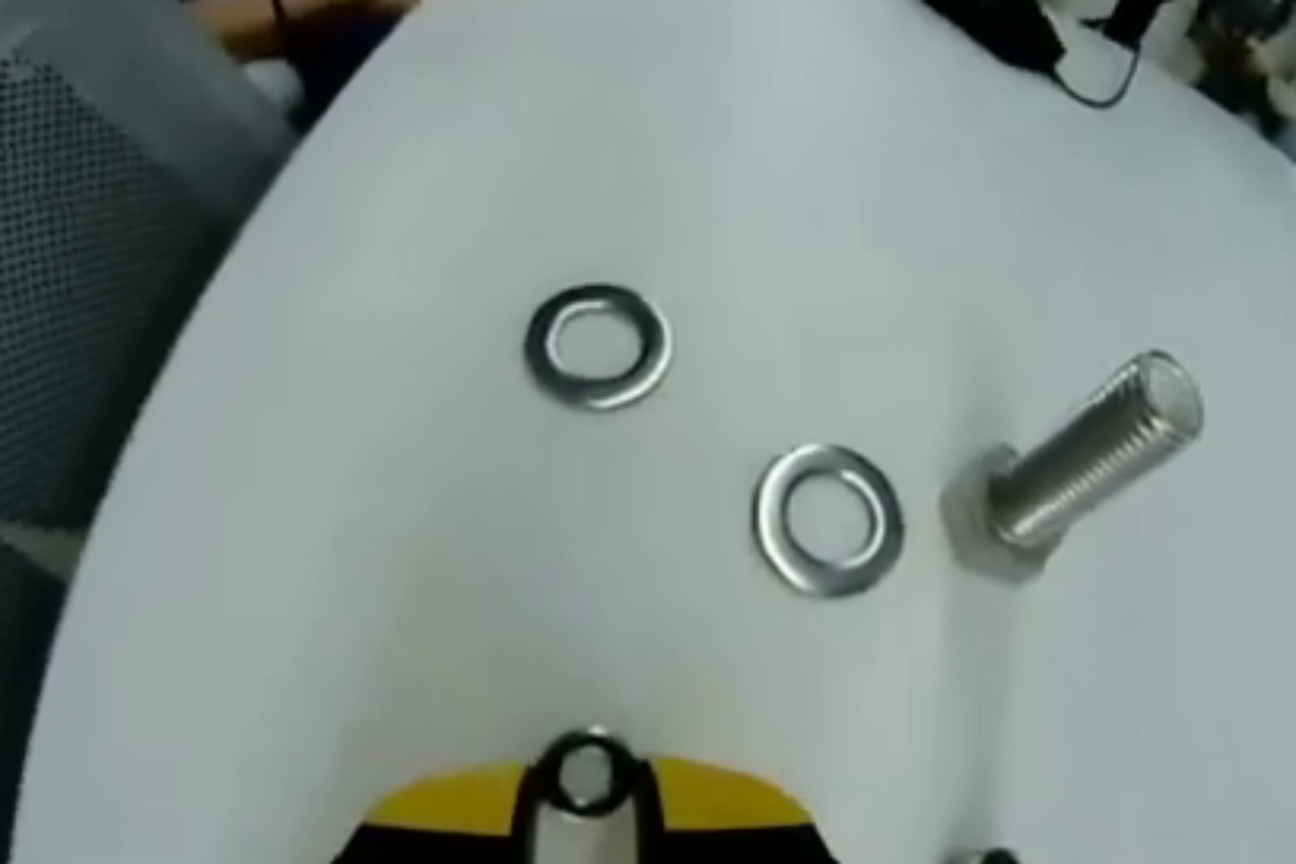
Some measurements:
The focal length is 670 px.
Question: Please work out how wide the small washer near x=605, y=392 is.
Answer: ~3.6 centimetres

